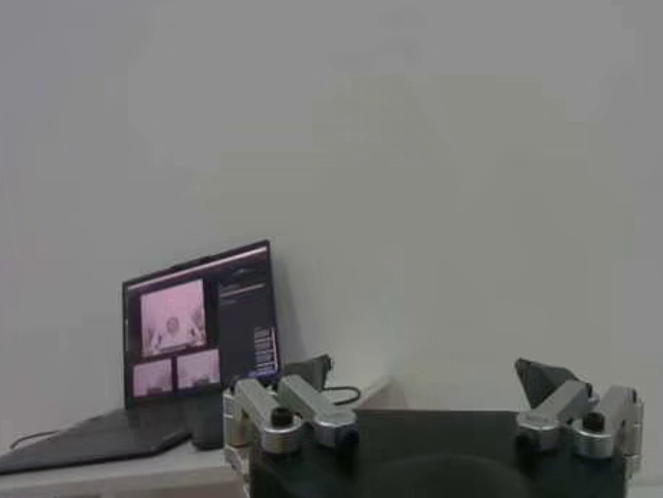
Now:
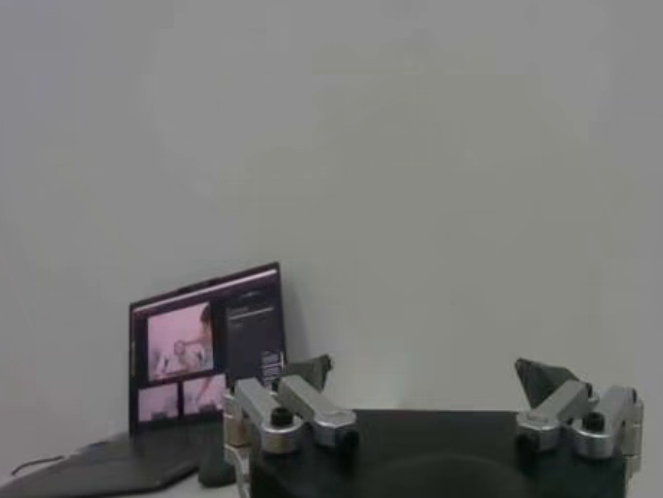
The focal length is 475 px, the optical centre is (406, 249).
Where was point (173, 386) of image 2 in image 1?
[167, 362]
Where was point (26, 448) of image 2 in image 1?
[23, 423]
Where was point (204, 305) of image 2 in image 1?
[196, 283]
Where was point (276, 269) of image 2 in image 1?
[266, 247]
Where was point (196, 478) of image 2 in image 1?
[190, 443]
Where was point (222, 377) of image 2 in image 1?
[215, 353]
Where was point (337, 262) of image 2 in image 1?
[326, 240]
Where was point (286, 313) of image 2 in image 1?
[277, 290]
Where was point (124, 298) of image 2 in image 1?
[117, 277]
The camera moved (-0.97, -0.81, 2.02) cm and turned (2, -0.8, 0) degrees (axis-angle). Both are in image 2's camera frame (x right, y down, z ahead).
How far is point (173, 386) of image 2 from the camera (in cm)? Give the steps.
Same point in image 1: (167, 362)
Lens distortion: small
Corrected for the turn = (167, 362) rotated by (-2, 0.8, 0) degrees = (173, 379)
Parallax in y = 379 - 386 = -7 px, too small to triangulate
Depth by eye: about 90.2 cm
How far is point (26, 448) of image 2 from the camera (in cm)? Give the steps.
Same point in image 1: (23, 423)
Lens distortion: small
Corrected for the turn = (23, 423) rotated by (-2, 0.8, 0) degrees = (29, 440)
Parallax in y = 440 - 448 = -8 px, too small to triangulate
Depth by eye: about 108.7 cm
